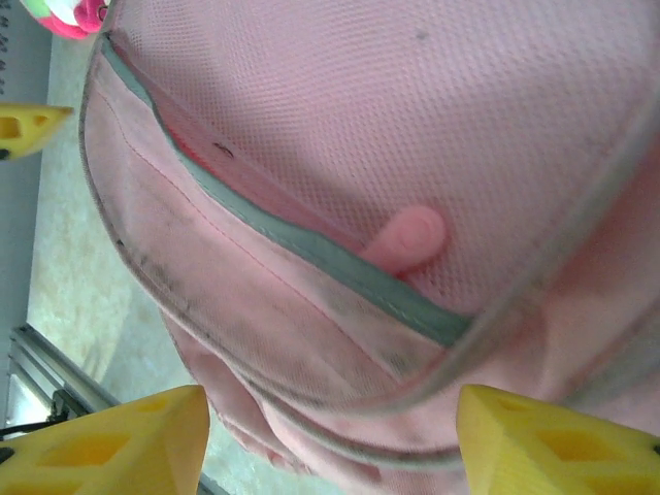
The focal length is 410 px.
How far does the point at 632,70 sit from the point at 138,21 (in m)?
0.198

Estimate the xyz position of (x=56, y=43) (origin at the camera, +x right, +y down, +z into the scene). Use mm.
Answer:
(-376, -286, 551)

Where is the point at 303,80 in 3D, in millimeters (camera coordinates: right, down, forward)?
(-9, -57, 135)

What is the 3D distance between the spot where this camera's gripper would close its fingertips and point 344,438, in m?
0.052

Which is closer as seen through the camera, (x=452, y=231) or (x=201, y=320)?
(x=452, y=231)

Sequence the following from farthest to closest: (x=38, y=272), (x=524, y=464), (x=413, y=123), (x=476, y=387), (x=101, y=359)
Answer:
(x=38, y=272) → (x=101, y=359) → (x=413, y=123) → (x=476, y=387) → (x=524, y=464)

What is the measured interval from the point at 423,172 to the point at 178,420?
8.4 centimetres

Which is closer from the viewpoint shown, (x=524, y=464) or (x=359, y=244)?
(x=524, y=464)

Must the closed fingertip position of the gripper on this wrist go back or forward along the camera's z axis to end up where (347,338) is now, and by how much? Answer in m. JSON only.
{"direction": "forward", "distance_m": 0.027}

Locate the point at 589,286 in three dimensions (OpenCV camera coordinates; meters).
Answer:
(0.062, 0.008, 0.097)

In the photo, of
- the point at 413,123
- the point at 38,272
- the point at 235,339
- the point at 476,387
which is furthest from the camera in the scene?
the point at 38,272

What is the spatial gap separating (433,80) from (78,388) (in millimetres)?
528

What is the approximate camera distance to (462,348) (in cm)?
10.1

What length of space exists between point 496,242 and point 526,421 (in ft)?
0.144

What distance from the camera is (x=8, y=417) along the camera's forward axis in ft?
2.053

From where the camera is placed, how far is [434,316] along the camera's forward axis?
10.3 cm

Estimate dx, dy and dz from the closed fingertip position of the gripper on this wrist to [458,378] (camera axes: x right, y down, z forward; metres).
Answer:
(0.033, -0.002, 0.013)

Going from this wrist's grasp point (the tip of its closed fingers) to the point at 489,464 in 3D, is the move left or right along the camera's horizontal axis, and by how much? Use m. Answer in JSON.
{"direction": "right", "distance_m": 0.030}

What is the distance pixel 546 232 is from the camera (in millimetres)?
95

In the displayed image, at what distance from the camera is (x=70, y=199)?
50.4 centimetres

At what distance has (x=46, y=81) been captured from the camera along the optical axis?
572 millimetres

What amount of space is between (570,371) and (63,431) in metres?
0.112

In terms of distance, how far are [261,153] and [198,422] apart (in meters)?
0.091

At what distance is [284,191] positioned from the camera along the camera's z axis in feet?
0.444

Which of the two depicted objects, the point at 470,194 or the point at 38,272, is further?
the point at 38,272

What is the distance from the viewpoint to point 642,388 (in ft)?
0.317

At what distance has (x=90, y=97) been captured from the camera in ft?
0.654
